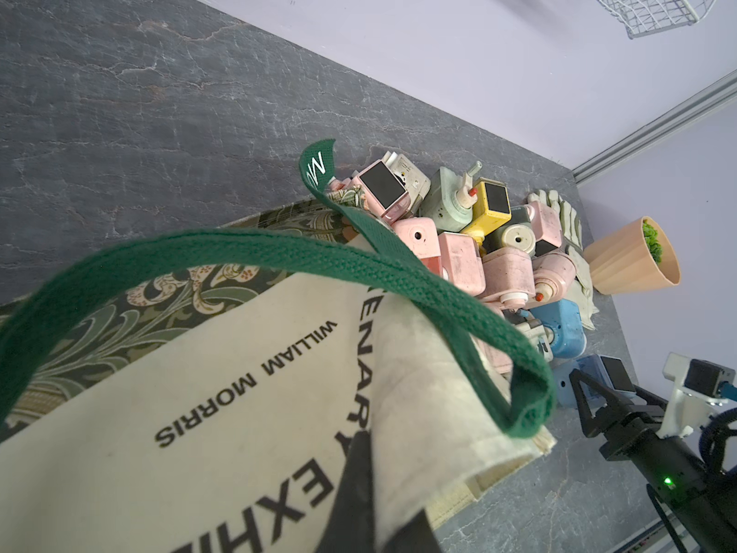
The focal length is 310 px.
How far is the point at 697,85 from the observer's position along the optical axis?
24.32 inches

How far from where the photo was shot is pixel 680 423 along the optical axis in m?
0.328

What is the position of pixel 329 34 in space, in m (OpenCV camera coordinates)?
(-0.058, -0.338, 0.456)

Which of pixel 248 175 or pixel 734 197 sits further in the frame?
pixel 734 197

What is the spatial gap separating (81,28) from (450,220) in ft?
1.459

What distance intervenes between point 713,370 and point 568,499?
0.266 meters

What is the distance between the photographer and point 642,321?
0.675 metres

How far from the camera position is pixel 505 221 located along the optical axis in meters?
0.426

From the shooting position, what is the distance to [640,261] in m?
0.580

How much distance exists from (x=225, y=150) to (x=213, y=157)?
0.016 meters

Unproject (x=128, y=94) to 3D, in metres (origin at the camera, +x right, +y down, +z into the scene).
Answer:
(-0.249, -0.177, 0.319)

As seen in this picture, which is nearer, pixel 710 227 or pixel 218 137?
pixel 218 137

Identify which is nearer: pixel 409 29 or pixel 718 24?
pixel 409 29

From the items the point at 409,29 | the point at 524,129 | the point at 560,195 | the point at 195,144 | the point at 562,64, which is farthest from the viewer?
the point at 560,195

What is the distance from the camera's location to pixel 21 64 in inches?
11.07

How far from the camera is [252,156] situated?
36.7cm

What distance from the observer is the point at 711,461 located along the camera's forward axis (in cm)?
28.0

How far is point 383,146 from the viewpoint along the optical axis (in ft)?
1.582

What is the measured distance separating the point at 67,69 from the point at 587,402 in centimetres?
67.5

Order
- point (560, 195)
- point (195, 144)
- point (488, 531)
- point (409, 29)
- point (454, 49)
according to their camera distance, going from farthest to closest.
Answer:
point (560, 195) → point (454, 49) → point (409, 29) → point (488, 531) → point (195, 144)

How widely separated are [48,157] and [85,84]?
0.278 ft

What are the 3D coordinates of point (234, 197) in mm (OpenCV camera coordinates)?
(-148, -83, 342)

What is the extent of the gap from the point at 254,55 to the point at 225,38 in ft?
0.124
